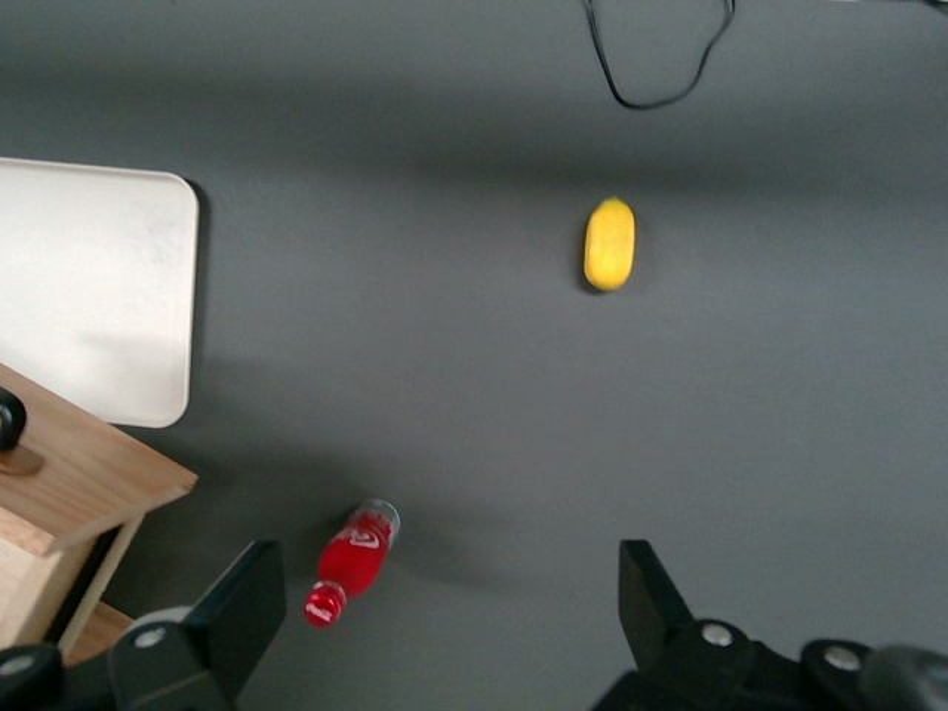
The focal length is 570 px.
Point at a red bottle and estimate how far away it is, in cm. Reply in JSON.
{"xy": [353, 563], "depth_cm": 48.9}
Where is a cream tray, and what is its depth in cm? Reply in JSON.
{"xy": [89, 296], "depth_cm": 61.0}
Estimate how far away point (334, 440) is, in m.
0.617
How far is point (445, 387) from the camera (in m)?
0.609
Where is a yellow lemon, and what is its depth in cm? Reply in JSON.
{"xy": [609, 245], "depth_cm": 54.7}
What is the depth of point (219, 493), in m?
0.624
